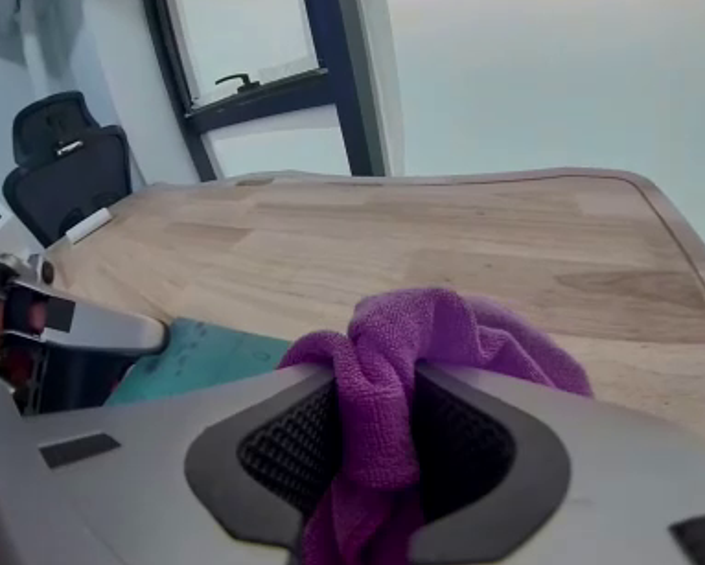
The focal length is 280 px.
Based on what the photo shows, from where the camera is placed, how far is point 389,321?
0.321ft

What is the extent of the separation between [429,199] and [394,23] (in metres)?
0.582

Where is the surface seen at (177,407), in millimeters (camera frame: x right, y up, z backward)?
(-47, -35, -68)

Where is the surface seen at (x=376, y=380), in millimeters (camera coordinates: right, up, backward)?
(7, -32, -91)

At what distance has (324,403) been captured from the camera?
0.290ft

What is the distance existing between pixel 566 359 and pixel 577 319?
0.235 ft

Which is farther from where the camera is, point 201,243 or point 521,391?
point 201,243

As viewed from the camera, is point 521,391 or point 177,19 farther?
point 177,19

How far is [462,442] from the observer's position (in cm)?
7.4

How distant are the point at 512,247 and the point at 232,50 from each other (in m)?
1.141

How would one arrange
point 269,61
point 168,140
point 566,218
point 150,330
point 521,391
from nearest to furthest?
1. point 521,391
2. point 150,330
3. point 566,218
4. point 269,61
5. point 168,140

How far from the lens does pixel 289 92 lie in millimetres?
735

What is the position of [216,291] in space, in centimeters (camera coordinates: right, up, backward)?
(-14.1, -1.3, -28.1)

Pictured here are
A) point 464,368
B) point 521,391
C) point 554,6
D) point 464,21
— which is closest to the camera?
point 521,391

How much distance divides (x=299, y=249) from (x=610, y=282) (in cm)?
29.0

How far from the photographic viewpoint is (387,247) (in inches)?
10.41

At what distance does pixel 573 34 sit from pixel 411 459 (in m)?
0.760

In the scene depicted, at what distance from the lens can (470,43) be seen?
0.457 meters

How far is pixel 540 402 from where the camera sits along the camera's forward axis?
0.065 metres

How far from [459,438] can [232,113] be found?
119.0 cm

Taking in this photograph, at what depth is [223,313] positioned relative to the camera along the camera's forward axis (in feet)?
0.820

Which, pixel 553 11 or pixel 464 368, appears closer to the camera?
pixel 464 368

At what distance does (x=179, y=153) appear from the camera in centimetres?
108.8
